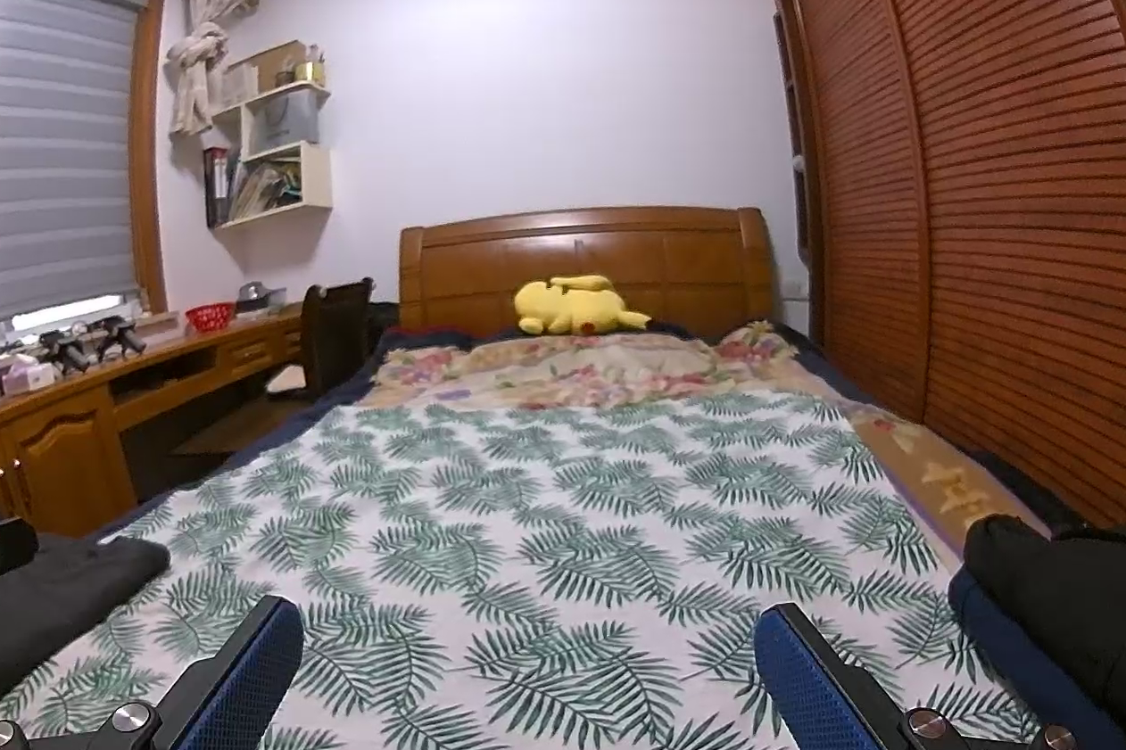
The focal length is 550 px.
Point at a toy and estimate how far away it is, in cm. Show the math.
Position in the image: (575, 306)
Edges: (516, 308), (623, 303)
Size in the image = sqrt((623 - 516)^2 + (308 - 303)^2) = 107 px
Real size: about 37.8 cm
Distance = focal length * real size / size in the image = 550 * 37.8 / 107 = 194.3 cm
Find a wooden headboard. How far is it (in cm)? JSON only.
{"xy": [694, 270], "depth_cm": 194.8}
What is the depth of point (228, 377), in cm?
171.3
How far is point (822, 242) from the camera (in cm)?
153.7
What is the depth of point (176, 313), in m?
1.847
